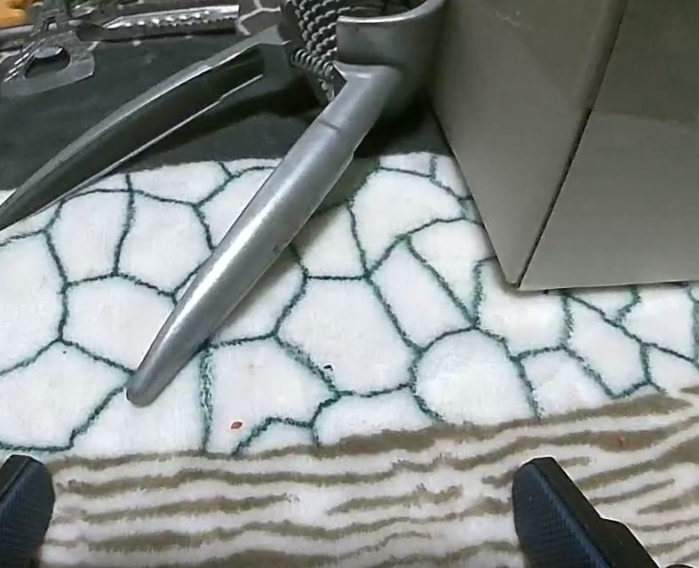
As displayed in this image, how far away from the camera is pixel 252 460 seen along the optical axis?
110 mm

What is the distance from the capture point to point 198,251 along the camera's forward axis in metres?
0.14

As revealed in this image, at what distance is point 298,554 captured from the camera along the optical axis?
0.10 metres

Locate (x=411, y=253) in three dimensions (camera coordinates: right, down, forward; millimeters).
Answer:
(17, -8, 151)

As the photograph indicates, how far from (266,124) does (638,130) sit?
0.12 meters

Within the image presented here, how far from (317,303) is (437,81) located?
0.10 m

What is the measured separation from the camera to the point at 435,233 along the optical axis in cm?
15.7

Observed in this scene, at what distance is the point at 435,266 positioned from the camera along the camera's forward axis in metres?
0.15

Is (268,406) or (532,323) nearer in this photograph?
(268,406)

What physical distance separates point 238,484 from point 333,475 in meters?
0.02

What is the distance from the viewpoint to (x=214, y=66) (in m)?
0.16

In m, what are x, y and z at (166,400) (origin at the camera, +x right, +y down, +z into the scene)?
(-0.041, 0.026, 0.116)

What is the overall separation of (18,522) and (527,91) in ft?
0.47

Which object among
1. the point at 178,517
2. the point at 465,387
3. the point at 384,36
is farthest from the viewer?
the point at 384,36

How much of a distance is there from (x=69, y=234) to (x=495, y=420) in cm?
12.5

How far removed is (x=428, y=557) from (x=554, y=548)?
0.085 feet

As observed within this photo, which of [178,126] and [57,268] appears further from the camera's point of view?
[178,126]

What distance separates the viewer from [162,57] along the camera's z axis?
0.686 feet

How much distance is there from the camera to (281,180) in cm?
13.3

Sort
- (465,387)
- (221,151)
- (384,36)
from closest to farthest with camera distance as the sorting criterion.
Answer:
(465,387) → (384,36) → (221,151)

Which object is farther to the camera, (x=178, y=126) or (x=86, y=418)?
(x=178, y=126)

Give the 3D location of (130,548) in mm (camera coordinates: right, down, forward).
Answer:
(-43, 53, 94)

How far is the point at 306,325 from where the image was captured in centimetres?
13.2
